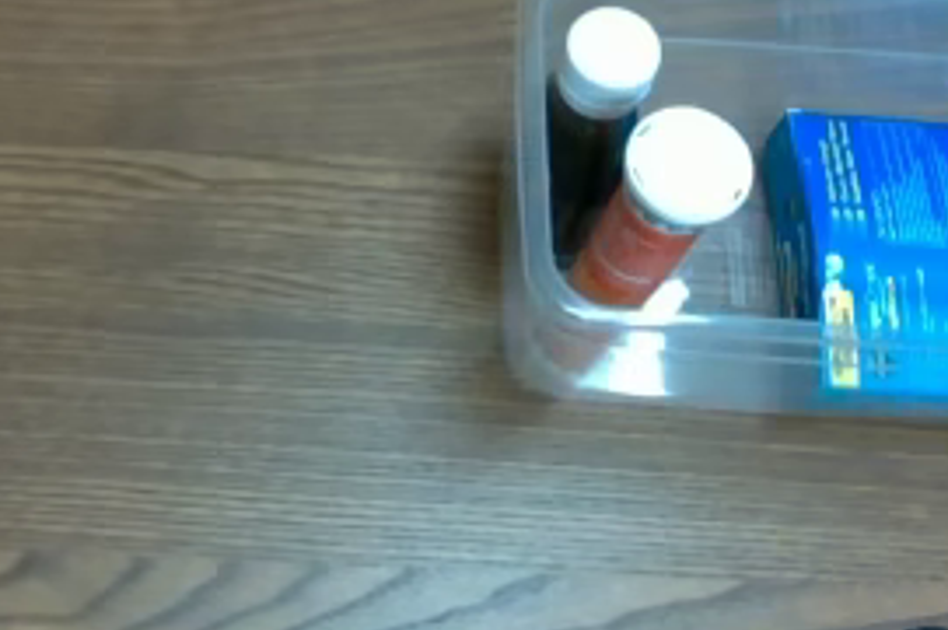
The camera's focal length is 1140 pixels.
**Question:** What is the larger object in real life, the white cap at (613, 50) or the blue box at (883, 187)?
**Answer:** blue box

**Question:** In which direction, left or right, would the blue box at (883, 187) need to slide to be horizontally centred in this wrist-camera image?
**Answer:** left

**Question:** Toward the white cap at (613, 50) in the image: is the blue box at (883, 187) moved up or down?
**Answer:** up

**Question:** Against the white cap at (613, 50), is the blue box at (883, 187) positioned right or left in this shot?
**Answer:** right

